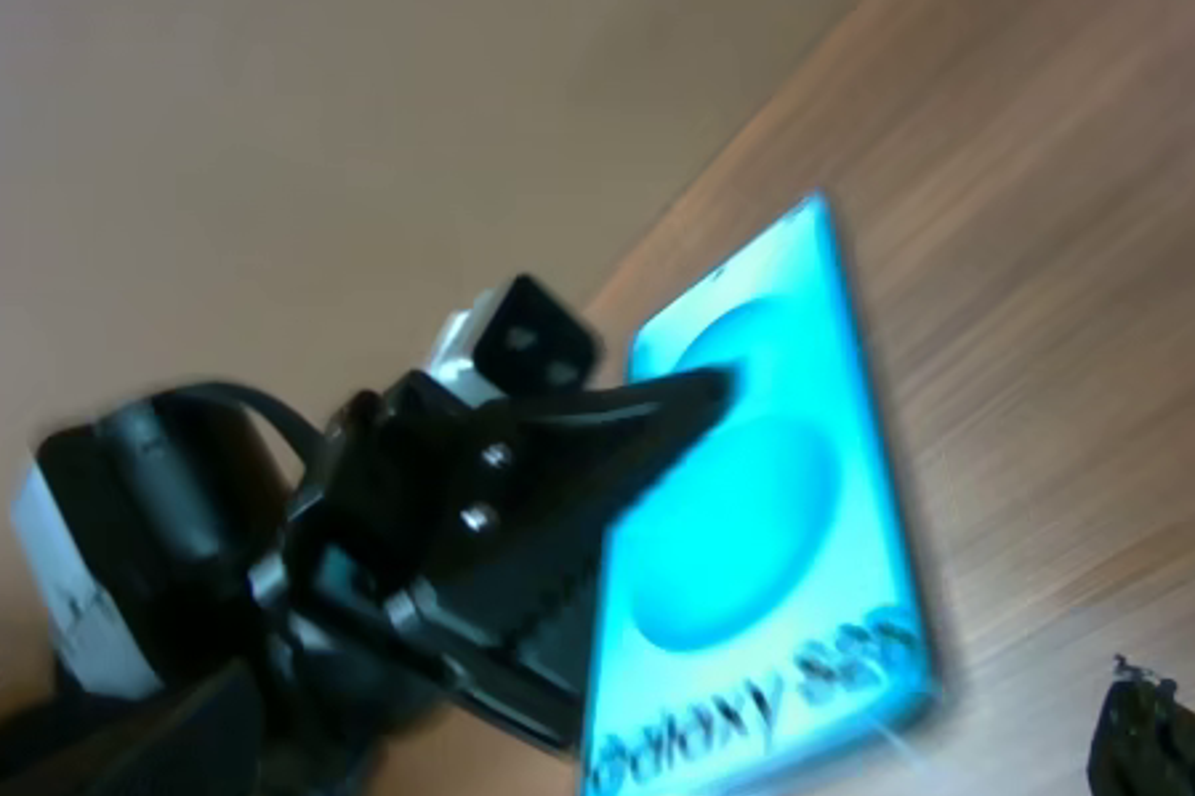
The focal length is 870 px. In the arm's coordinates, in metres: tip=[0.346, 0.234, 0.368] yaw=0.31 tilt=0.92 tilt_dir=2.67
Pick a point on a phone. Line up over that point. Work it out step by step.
Phone: pixel (759, 653)
Going straight down, the gripper lands at: (853, 683)
Gap right in the picture ≈ -0.021 m
Gap up in the picture ≈ 0.003 m
Picture right, in the arm's axes = (cos(yaw), sin(yaw)) = (cos(0.31), sin(0.31)) = (0.952, 0.305)
Picture up, in the arm's axes = (-sin(yaw), cos(yaw)) = (-0.305, 0.952)
Move = gap right * picture right + gap up * picture up = -0.021 * (0.952, 0.305) + 0.003 * (-0.305, 0.952) = (-0.021, -0.004) m
New position = tip + move = (0.346, 0.234) + (-0.021, -0.004) = (0.325, 0.230) m
Length of the move = sqrt((-0.021)^2 + (-0.004)^2) = 0.021 m
Lined up before the move (within 0.02 m)? 0.021 >= 0.02, so no
